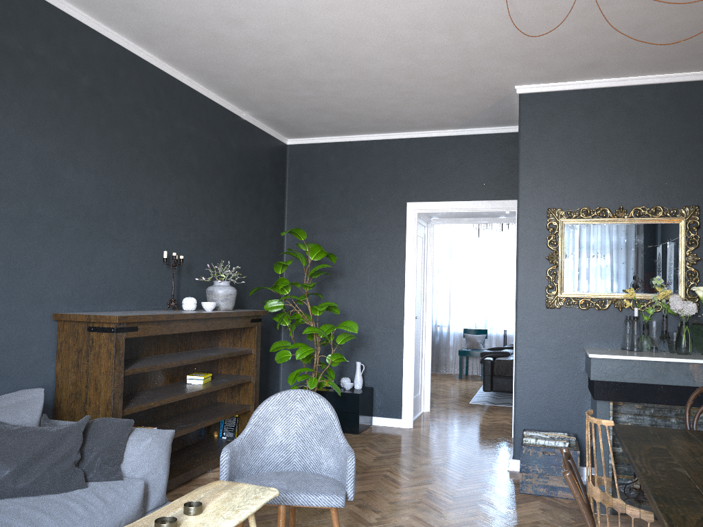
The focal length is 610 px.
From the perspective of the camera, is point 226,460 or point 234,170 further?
point 234,170

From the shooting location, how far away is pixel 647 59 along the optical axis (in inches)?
165

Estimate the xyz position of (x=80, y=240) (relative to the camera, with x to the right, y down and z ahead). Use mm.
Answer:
(-1665, -201, 3743)

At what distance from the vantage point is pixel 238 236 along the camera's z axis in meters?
5.65

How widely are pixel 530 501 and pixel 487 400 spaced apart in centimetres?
394

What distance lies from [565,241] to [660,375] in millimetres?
1227

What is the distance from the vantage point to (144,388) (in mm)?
4288

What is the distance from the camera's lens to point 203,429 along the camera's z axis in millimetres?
5038

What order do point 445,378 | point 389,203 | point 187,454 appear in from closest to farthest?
1. point 187,454
2. point 389,203
3. point 445,378

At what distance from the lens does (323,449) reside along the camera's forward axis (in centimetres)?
310

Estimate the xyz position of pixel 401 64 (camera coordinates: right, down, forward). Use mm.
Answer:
(365, -1514, 4405)

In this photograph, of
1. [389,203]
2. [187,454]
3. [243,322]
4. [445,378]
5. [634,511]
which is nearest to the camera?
[634,511]

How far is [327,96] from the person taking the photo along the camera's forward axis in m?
5.17

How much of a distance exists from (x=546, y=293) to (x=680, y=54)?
1.88 meters

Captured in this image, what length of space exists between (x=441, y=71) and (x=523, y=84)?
717mm

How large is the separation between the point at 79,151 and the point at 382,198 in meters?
3.26

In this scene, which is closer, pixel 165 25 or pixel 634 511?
pixel 634 511

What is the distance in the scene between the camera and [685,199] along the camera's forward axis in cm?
443

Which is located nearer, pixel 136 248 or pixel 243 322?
pixel 136 248

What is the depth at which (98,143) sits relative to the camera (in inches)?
153

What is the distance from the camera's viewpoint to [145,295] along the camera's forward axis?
171 inches

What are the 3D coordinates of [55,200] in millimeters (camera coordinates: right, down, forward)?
(-1724, -423, 3552)

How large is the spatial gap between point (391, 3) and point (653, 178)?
2399mm
